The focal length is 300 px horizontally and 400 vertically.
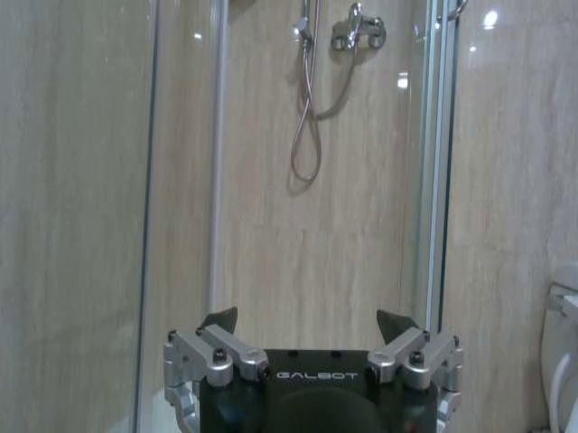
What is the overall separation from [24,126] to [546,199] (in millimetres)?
1387

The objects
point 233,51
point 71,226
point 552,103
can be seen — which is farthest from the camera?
point 233,51

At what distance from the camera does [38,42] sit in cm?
56.2

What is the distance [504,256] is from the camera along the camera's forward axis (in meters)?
0.971

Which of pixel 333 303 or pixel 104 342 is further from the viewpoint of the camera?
pixel 333 303

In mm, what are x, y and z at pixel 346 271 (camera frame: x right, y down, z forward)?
(188, 150, 1078)

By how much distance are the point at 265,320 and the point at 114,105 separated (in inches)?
29.58

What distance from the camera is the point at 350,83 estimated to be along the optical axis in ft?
3.673

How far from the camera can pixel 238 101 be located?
3.989 feet

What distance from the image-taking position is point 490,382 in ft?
3.155

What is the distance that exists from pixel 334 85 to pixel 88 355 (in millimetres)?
998

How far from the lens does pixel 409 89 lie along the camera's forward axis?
106.8 cm

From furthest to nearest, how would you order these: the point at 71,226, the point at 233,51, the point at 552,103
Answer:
the point at 233,51
the point at 552,103
the point at 71,226

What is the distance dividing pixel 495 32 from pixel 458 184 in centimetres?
41.4

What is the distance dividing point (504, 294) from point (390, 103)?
621 millimetres

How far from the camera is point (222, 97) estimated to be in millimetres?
1222

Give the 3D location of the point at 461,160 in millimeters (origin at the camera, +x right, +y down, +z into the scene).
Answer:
(579, -146, 1019)

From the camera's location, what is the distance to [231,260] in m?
1.176

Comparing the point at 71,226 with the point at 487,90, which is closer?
the point at 71,226

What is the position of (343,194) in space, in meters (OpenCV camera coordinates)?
(0.181, -0.062, 1.098)

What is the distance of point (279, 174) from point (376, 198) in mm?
374

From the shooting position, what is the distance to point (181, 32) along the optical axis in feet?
3.194

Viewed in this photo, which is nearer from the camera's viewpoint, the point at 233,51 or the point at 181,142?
the point at 181,142
